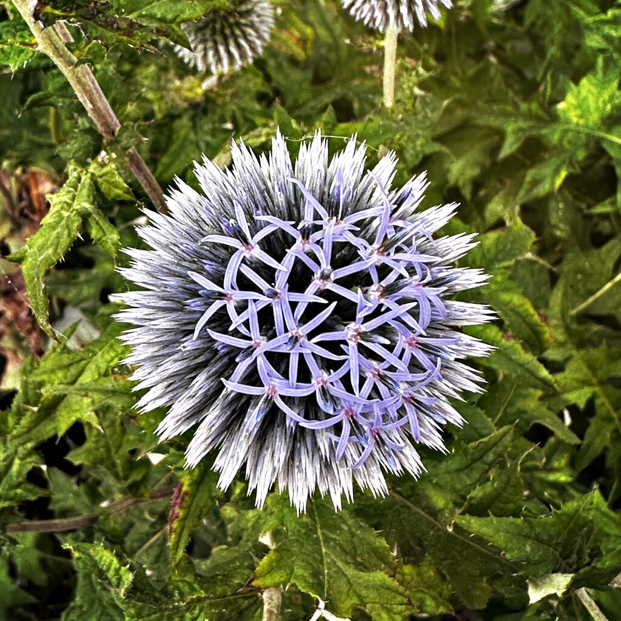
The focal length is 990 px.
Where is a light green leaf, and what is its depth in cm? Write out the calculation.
Pixel: (190, 507)
Edges: (171, 560), (207, 463)
Size in the image = sqrt((207 - 171)^2 + (560 - 463)^2) = 103 px
Real size: about 1.4 cm
Distance from the camera = focal length * real size / size in the image = 990 * 1.4 / 103 = 13.5 cm
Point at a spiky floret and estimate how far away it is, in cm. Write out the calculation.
Pixel: (304, 318)
Edges: (176, 182), (440, 449)
Size in the image = sqrt((440 - 176)^2 + (449 - 182)^2) = 375 px
Real size: about 5.2 cm
Distance from the camera = focal length * real size / size in the image = 990 * 5.2 / 375 = 13.7 cm
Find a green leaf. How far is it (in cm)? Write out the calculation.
Pixel: (62, 237)
Edges: (31, 307), (92, 173)
Size in the image = sqrt((92 - 31)^2 + (307 - 173)^2) = 147 px
Real size: about 2.0 cm
Distance from the camera = focal length * real size / size in the image = 990 * 2.0 / 147 = 13.5 cm
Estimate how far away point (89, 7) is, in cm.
13.2
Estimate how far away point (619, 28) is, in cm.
17.5
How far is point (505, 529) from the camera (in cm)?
13.9
